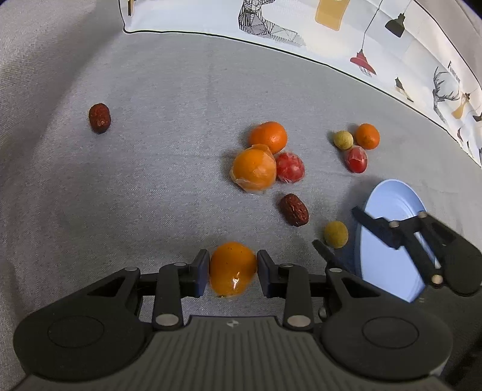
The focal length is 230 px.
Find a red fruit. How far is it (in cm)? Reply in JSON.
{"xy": [290, 167], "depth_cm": 20.8}
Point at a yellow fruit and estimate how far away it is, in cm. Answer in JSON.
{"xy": [335, 234], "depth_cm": 20.9}
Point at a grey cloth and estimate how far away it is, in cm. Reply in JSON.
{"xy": [144, 193], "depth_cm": 18.7}
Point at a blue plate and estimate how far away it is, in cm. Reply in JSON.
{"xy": [387, 268], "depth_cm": 23.5}
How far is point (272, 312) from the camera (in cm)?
18.9
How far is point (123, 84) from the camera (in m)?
0.21
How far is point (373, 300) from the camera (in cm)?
6.2
